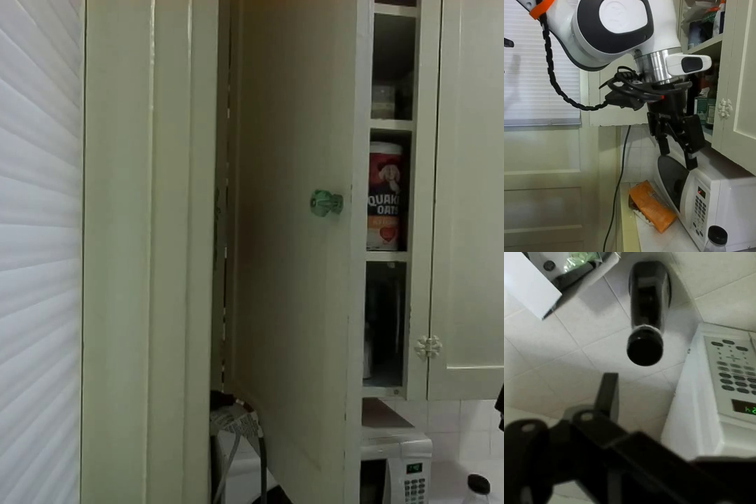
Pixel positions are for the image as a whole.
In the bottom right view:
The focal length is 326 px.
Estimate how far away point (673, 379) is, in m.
0.619
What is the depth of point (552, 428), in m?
0.116
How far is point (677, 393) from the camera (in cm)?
59.7
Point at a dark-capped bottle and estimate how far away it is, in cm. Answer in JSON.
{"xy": [647, 300], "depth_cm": 40.7}
